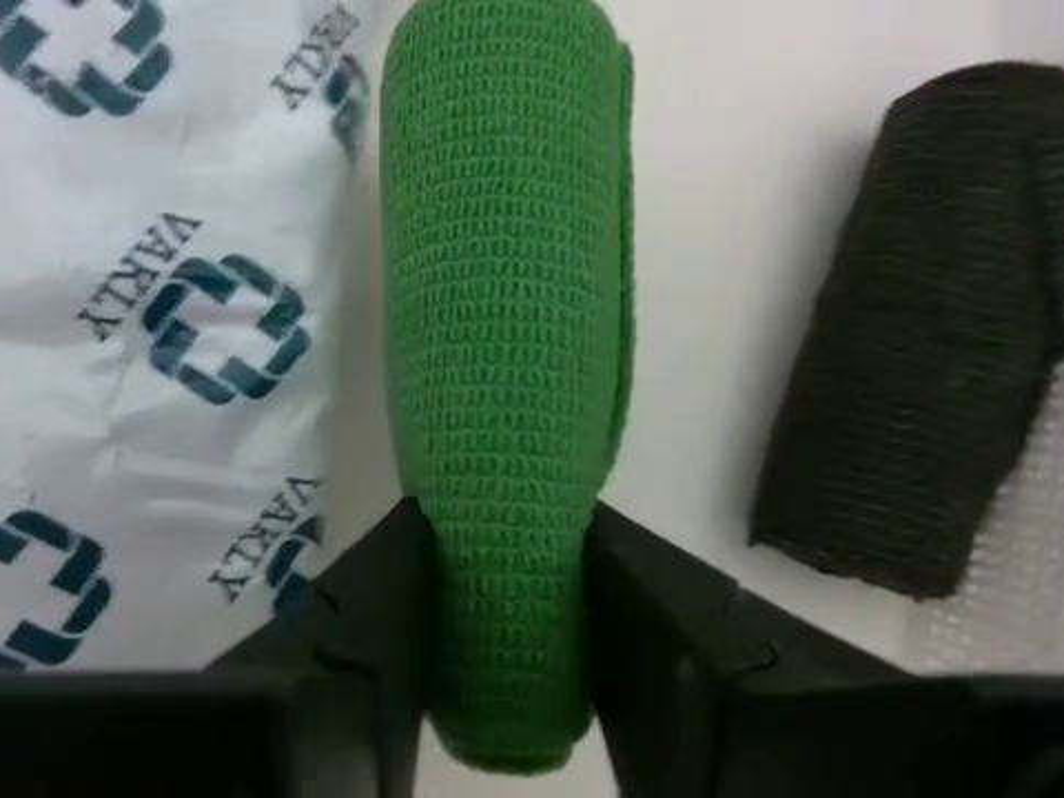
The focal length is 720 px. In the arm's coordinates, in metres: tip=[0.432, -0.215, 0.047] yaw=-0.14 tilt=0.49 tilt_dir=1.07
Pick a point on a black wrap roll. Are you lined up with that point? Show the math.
Black wrap roll: at (921, 333)
Going straight down, the gripper lands at: (495, 525)
Error right in the image ~ 0.089 m
Error up in the image ~ 0.035 m
Image right, in the arm's axes = (cos(yaw), sin(yaw)) = (cos(-0.14), sin(-0.14)) = (0.990, -0.140)
Image up, in the arm's axes = (-sin(yaw), cos(yaw)) = (0.140, 0.990)
Move = error right * image right + error up * image up = 0.089 * (0.990, -0.140) + 0.035 * (0.140, 0.990) = (0.093, 0.022) m
New position = tip + move = (0.432, -0.215) + (0.093, 0.022) = (0.525, -0.193) m
Length of the move = sqrt(0.093**2 + 0.022**2) = 0.096 m
Lined up (within 0.02 m)? 0.096 >= 0.02, so no
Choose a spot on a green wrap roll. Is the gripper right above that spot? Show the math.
Green wrap roll: at (508, 333)
Going straight down, the gripper lands at: (495, 525)
Error right in the image ~ -0.005 m
Error up in the image ~ 0.026 m
Image right, in the arm's axes = (cos(yaw), sin(yaw)) = (cos(-0.14), sin(-0.14)) = (0.990, -0.140)
Image up, in the arm's axes = (-sin(yaw), cos(yaw)) = (0.140, 0.990)
Move = error right * image right + error up * image up = -0.005 * (0.990, -0.140) + 0.026 * (0.140, 0.990) = (-0.001, 0.026) m
New position = tip + move = (0.432, -0.215) + (-0.001, 0.026) = (0.431, -0.189) m
Length of the move = sqrt((-0.001)**2 + 0.026**2) = 0.026 m
Lined up (within 0.02 m)? 0.026 >= 0.02, so no
